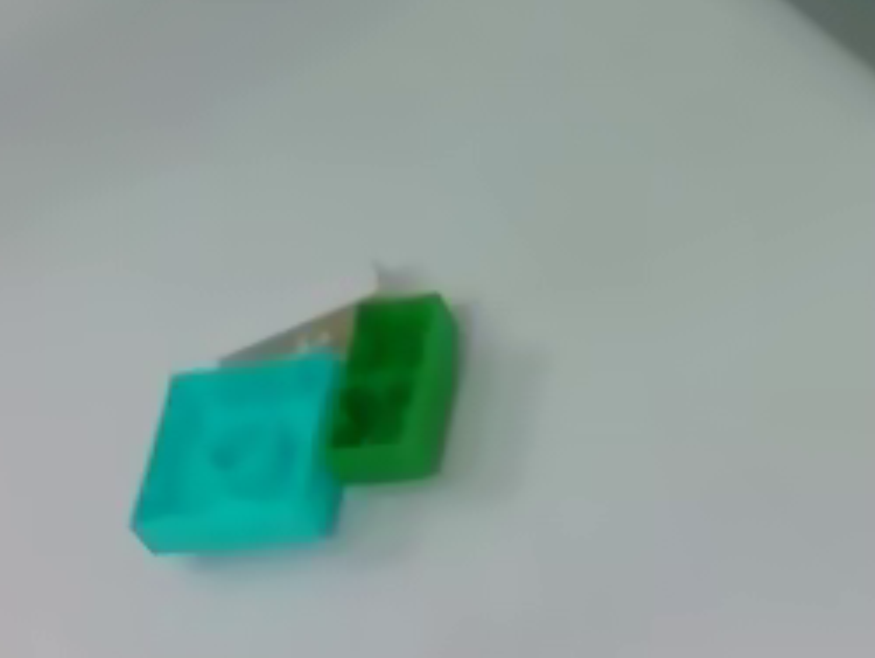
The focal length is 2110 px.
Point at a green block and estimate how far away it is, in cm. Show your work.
Position in the image: (397, 390)
Endpoints: (345, 380), (452, 400)
Apparent span = √((452 − 345)² + (400 − 380)²) = 109 px
Physical span ≈ 1.8 cm
Depth = focal length × physical span ÷ apparent span = 2110 × 1.8 ÷ 109 = 34.8 cm
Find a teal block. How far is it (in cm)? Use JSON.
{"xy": [239, 477], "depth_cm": 34.2}
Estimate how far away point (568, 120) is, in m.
0.389
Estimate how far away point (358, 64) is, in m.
0.424
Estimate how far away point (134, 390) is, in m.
0.387
